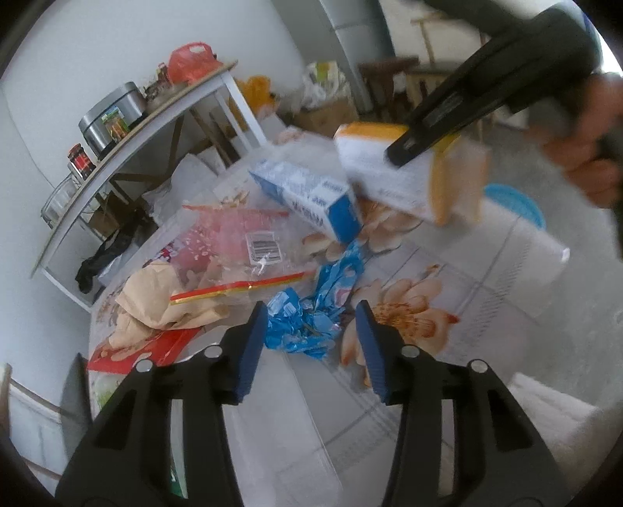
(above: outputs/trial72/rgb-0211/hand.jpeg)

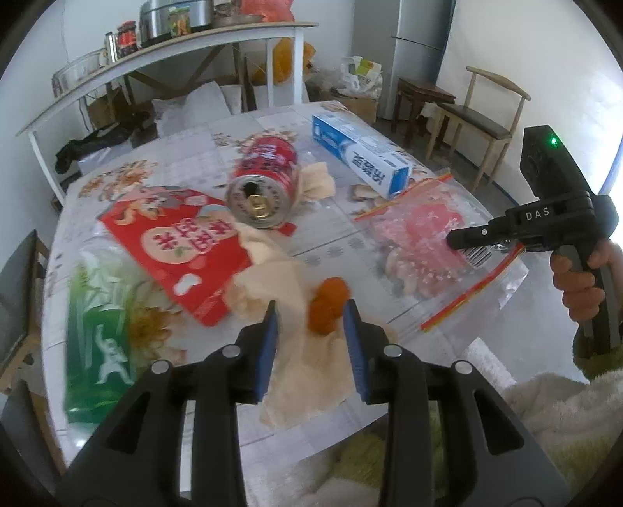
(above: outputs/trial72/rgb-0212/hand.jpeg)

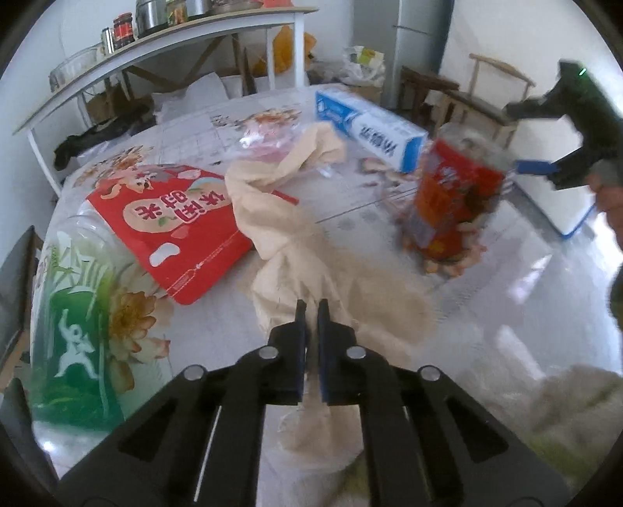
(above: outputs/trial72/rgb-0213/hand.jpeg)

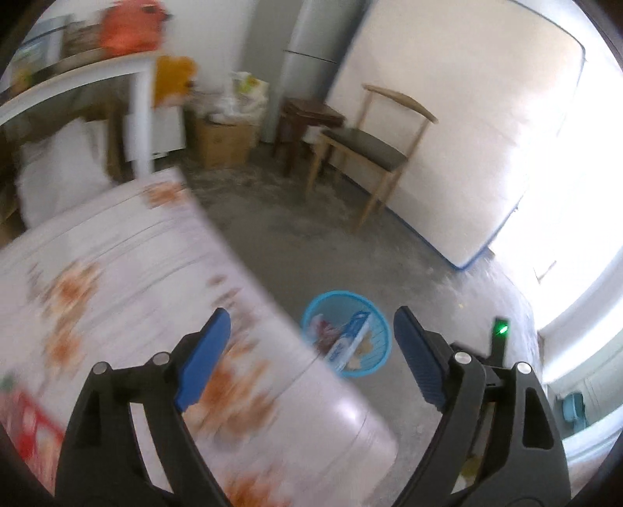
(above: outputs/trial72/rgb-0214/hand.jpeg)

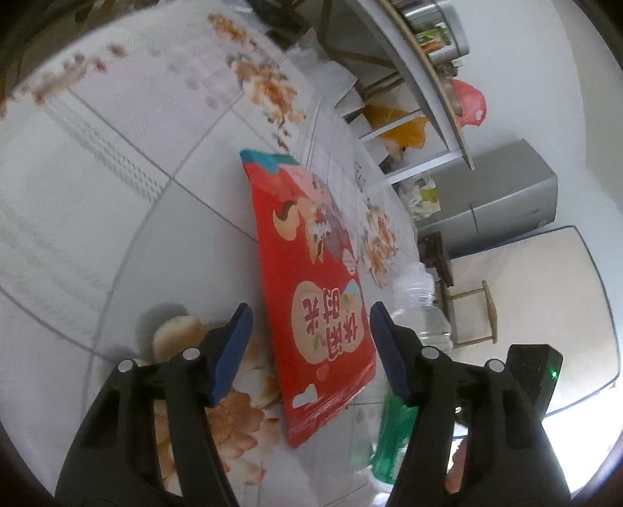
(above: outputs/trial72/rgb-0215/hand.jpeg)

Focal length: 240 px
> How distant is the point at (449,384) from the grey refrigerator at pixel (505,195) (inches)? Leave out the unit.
78.3
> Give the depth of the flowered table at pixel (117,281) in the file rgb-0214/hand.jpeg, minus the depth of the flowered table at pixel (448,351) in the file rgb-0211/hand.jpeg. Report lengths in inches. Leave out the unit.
4.0
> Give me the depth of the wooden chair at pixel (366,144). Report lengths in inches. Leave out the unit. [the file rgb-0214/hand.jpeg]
42.2
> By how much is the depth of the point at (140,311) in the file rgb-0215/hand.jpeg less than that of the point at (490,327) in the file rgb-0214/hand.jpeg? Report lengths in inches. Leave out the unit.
37.5
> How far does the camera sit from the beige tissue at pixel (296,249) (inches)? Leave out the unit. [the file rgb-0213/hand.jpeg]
5.6
